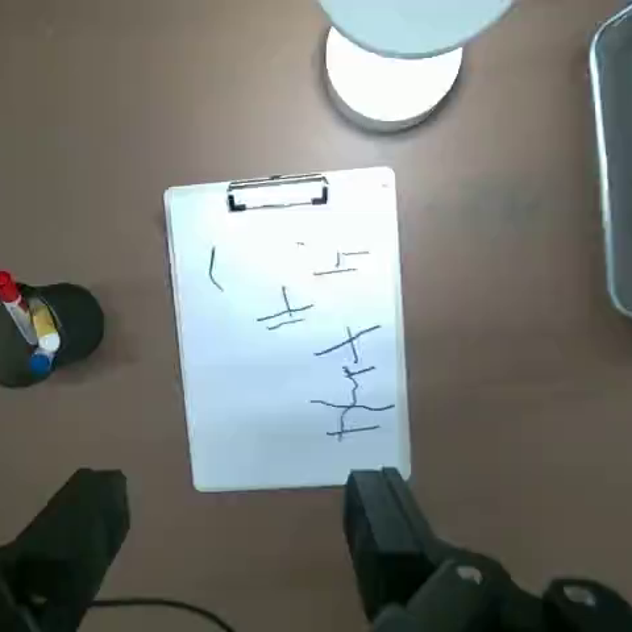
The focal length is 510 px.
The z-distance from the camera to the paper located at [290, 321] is fifty centimetres.
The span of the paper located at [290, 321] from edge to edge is twenty-two centimetres.
